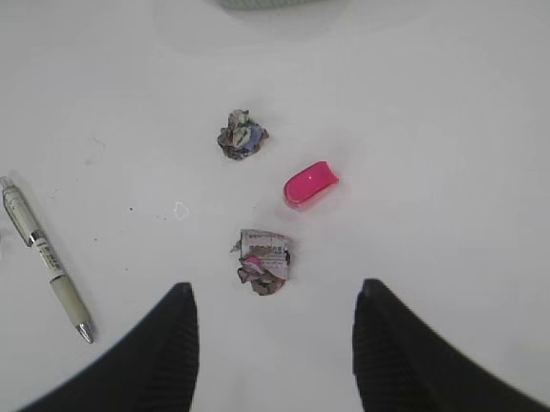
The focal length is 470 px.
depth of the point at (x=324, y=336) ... 13.1in
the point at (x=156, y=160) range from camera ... 14.4in
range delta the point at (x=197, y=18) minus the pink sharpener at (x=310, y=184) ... 2.5in
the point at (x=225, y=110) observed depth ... 14.3in
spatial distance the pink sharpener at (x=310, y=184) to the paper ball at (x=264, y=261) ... 2.4in
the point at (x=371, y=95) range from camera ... 13.8in
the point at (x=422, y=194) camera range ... 13.2in
